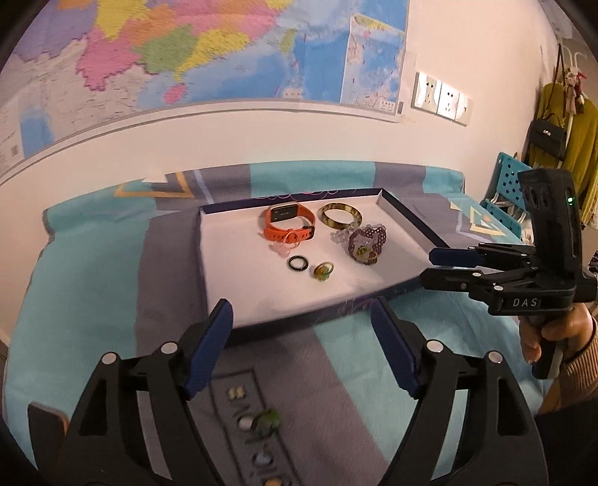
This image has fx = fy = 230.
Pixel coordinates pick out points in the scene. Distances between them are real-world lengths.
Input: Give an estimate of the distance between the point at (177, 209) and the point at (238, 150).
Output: Approximately 14.2cm.
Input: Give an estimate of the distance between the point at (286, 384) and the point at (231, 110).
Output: Approximately 36.4cm.
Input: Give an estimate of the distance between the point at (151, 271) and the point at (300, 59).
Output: Approximately 37.2cm.
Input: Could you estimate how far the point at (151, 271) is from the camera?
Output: Approximately 22.1cm.
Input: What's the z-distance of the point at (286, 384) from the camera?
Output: Approximately 15.5cm.
